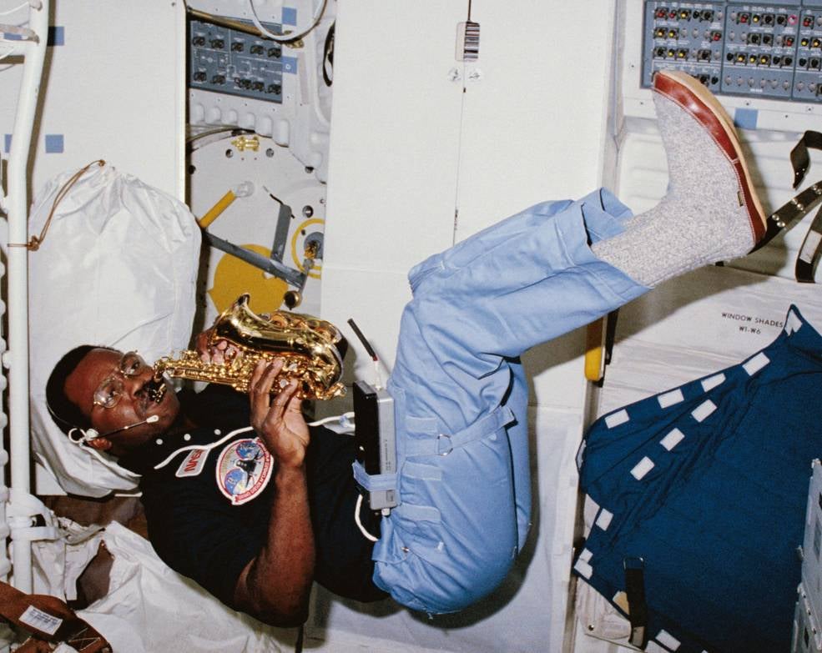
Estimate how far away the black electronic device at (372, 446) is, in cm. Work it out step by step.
Edge pixels: (371, 385), (378, 511)
Actual size across the line of sight: about 30.4 cm
Size in the image = sqrt((378 - 371)^2 + (511 - 385)^2) = 126 px
Focal length: about 750 px
Distance from the camera = focal length * actual size / size in the image = 750 * 30.4 / 126 = 181.0 cm
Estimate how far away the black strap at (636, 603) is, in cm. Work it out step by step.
Edge pixels: (633, 557), (639, 649)
Actual size across the line of sight: about 28.4 cm
Size in the image = sqrt((639 - 633)^2 + (649 - 557)^2) = 92 px
Distance from the camera = focal length * actual size / size in the image = 750 * 28.4 / 92 = 231.5 cm
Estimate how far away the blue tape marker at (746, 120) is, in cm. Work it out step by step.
Edge pixels: (733, 118), (757, 118)
Actual size across the line of sight: about 7.3 cm
Size in the image = 757 - 733 = 24 px
Distance from the camera = focal length * actual size / size in the image = 750 * 7.3 / 24 = 228.1 cm
